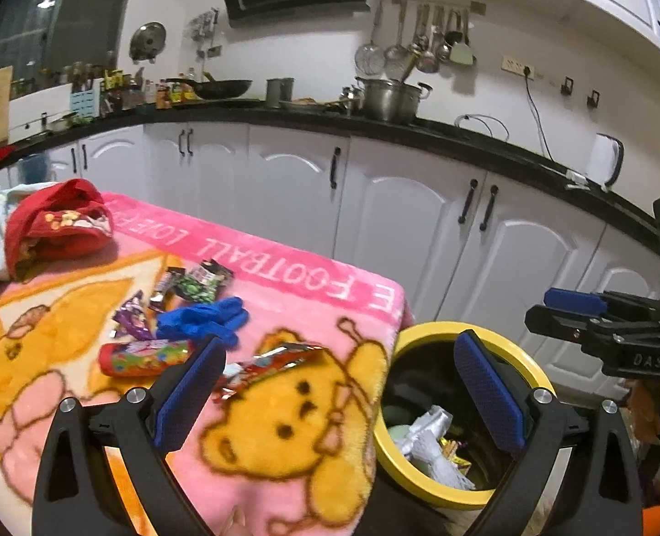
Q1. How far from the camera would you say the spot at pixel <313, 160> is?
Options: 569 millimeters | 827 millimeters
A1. 827 millimeters

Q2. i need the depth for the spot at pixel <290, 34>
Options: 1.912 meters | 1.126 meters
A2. 1.126 meters

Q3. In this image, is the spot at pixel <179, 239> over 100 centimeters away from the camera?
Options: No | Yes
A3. No

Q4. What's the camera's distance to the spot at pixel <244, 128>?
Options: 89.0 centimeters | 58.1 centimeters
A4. 89.0 centimeters

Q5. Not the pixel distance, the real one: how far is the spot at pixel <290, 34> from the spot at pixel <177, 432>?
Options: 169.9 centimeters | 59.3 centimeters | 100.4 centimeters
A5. 169.9 centimeters

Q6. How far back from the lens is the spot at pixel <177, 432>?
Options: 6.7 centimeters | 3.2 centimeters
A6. 6.7 centimeters

